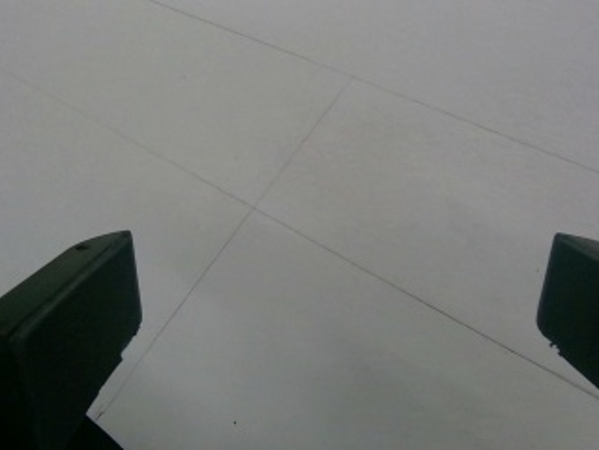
<question>How far is the spot at pixel column 173, row 188 from me, looking through this camera? Reply in plain English.</question>
<answer>Roughly 20.3 cm.</answer>
<question>Estimate the distance from the camera to the spot at pixel column 208, row 27. Reply in plain English.</question>
<answer>25.1 cm.</answer>
<question>Report the depth value at the spot at pixel column 468, row 347. Reply in plain English.</question>
<answer>Roughly 15.7 cm.</answer>
